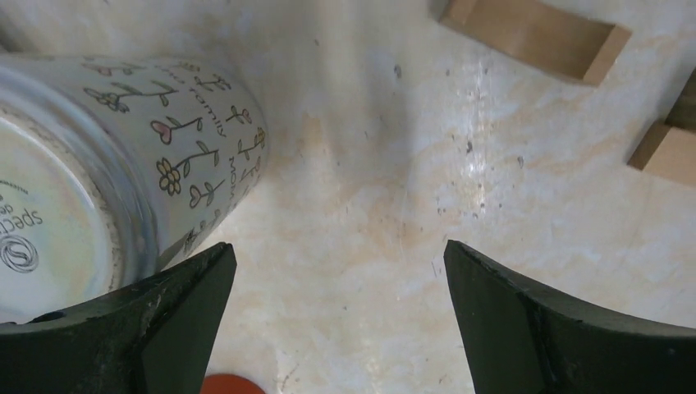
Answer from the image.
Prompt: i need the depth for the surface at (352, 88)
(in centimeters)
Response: 18.9

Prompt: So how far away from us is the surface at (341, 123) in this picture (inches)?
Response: 7.7

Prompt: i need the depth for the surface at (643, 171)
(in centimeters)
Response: 18.3

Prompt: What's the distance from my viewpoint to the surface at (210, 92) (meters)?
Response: 0.156

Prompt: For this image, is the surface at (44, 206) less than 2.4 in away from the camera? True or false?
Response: false

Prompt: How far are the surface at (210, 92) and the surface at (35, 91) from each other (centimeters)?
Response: 7.2

